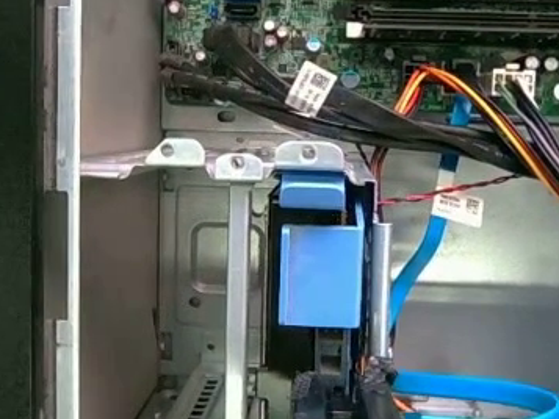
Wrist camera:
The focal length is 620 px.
Length of the straight line joining pixel (511,221) and the disk at (321,274)? (Unit: millimeters) Digits only.
184

Report the depth value at the disk at (321,274). (Unit: millimeters) Digits only.
160

need distance pixel (100,380) to pixel (307,235)
(Unit: millimeters) Digits only.
121

how far away is pixel (240,307) from pixel (209,361)
(Unit: millimeters) Digits only.
172

From pixel (464,105), how far is pixel (168,52)? (Unit: millimeters) Digits only.
136

How far off is pixel (511,221) from whoever took this picture? (Unit: millimeters) Digits only.
310

Please report the distance between the lens and pixel (209,361). (Unit: millimeters) Digits only.
328

Looking from the camera, how much further away is pixel (168,52) than pixel (100,380)? (Unit: millimeters) Digits only.
48

